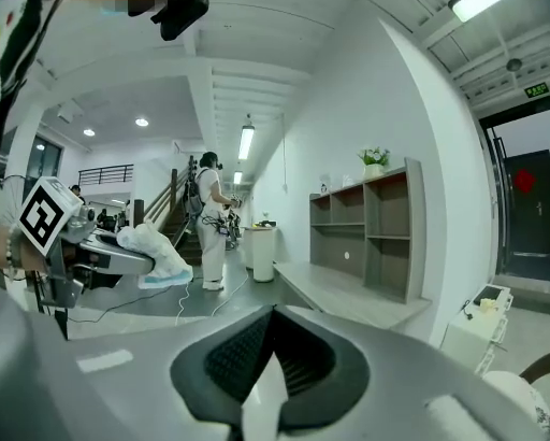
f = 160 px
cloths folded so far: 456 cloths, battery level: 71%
<question>camera to point x=294, y=151 distance pls
Round it.</question>
<answer>~2.0 meters</answer>
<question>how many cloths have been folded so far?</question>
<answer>456 cloths have been folded so far.</answer>
<question>Is it point x=261, y=126 or the person at x=212, y=219 that's farther from the camera?</question>
<answer>point x=261, y=126</answer>
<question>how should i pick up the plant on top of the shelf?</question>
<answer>grip it gently by the pot rather than the leaves, and keep it upright.</answer>
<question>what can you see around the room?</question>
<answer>a desk with shelves, a potted plant, a staircase, a person in white, a white cloth, ceiling lights and a dark door</answer>
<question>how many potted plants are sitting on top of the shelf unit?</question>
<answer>there's one potted plant up there.</answer>
